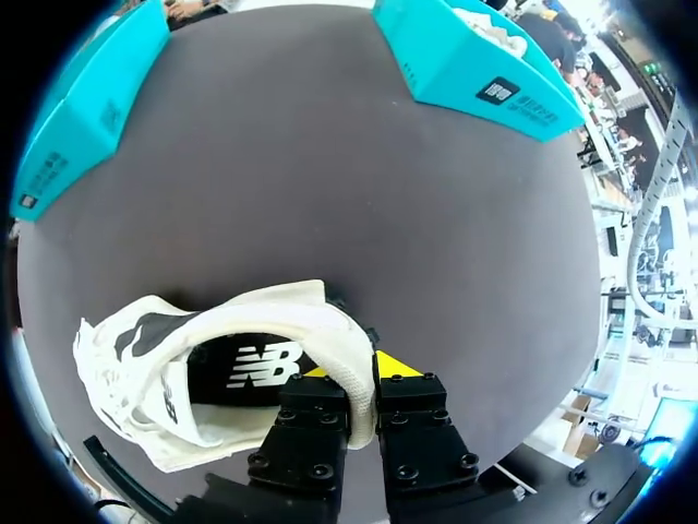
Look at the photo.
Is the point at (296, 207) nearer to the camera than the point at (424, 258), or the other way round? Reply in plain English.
In the depth comparison of the point at (424, 258) and the point at (296, 207), the closer one is the point at (296, 207).
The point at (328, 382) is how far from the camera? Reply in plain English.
The distance from the camera to the point at (328, 382) is 88 millimeters.
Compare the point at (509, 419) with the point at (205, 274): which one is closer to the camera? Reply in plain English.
In the comparison between the point at (509, 419) and the point at (205, 274), the closer to the camera is the point at (205, 274).
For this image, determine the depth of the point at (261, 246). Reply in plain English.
Looking through the camera, the point at (261, 246) is about 190 millimeters away.
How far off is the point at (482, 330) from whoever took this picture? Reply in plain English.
The range from the camera to the point at (482, 330) is 256 millimeters.
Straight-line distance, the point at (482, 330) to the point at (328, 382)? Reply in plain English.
Taking depth into account, the point at (482, 330) and the point at (328, 382) are 238 millimeters apart.
